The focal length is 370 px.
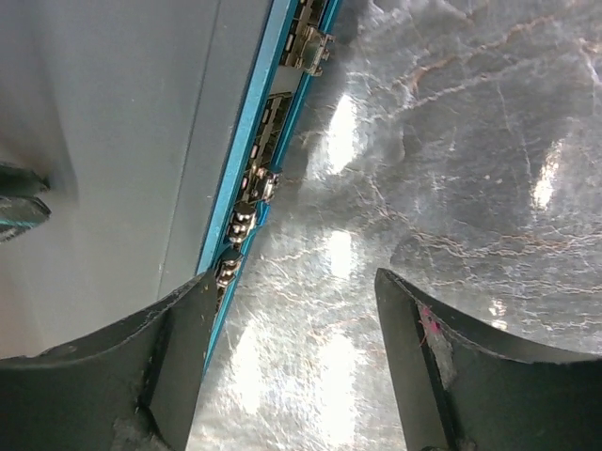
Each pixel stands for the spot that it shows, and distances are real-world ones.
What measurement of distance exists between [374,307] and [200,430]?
19.3 centimetres

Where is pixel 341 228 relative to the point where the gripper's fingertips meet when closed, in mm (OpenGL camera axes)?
(21, 20, -14)

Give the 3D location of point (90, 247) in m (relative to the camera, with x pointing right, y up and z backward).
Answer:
(-0.107, -0.011, -0.188)

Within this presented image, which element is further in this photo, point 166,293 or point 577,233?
point 166,293

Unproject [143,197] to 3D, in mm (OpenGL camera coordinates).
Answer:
(-70, 13, -164)

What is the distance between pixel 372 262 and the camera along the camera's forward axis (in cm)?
16.3

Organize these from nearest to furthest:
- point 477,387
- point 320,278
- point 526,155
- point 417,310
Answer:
point 477,387 → point 417,310 → point 526,155 → point 320,278

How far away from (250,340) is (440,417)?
14.9 cm

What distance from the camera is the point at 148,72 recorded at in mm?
140

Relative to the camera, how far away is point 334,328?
18.6 cm

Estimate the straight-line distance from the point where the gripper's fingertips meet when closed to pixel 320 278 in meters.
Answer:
0.032

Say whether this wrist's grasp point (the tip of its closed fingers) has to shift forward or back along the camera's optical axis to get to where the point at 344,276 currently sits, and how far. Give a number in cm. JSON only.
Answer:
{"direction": "forward", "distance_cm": 2.3}

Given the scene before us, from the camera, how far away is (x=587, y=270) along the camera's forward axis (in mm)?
129

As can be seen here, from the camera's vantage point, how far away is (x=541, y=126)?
4.67 inches

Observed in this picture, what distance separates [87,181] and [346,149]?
0.120m

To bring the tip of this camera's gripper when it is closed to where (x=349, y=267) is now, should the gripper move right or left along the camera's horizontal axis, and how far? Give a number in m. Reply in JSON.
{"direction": "right", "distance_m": 0.025}

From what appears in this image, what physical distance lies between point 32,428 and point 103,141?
13.3cm

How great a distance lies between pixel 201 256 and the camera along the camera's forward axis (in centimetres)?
15.5

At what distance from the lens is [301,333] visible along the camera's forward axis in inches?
7.75

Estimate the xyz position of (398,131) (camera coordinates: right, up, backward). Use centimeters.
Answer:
(3.7, 3.6, -13.8)

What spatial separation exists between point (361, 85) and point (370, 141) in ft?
0.068

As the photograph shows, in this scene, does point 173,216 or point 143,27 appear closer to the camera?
point 143,27

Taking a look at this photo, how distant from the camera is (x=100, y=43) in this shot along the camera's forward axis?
0.141 metres

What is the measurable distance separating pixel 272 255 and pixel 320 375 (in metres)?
0.075

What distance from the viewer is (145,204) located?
16.5cm

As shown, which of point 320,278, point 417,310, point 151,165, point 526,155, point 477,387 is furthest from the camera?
point 320,278
